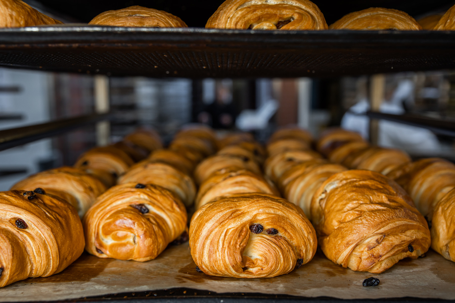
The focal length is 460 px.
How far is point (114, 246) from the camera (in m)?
0.335
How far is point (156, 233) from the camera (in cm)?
33.7
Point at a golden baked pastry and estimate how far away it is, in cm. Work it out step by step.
Location: (251, 237)
Endpoints: (190, 238), (315, 237)
Apparent size = √((315 - 190)² + (238 - 237)²) = 125 px
Real size ≈ 8.5 cm
Depth = focal length × real size / apparent size = 460 × 8.5 / 125 = 31.3 cm
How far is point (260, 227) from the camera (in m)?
0.311
